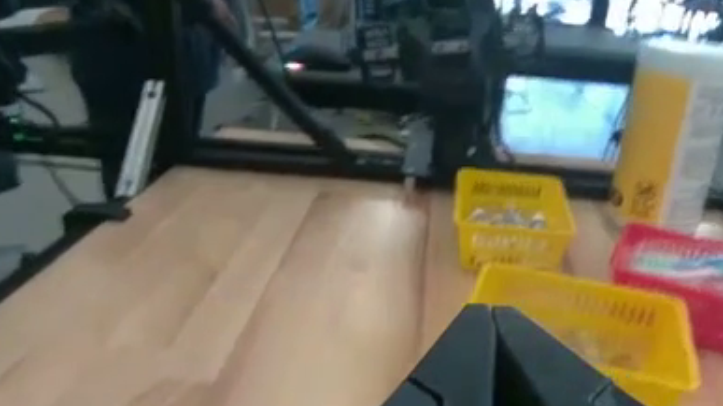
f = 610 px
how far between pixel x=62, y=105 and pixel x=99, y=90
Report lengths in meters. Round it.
That's roughly 0.06 meters.
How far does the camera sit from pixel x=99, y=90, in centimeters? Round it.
About 87 centimeters.
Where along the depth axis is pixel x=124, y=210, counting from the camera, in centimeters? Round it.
That's 67 centimeters.
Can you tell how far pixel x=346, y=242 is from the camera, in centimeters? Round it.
Pixel x=346, y=242 sits about 63 centimeters away.
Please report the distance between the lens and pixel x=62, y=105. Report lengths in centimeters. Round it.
The camera is 87 centimeters from pixel x=62, y=105.
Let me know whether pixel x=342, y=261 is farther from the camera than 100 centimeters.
nope
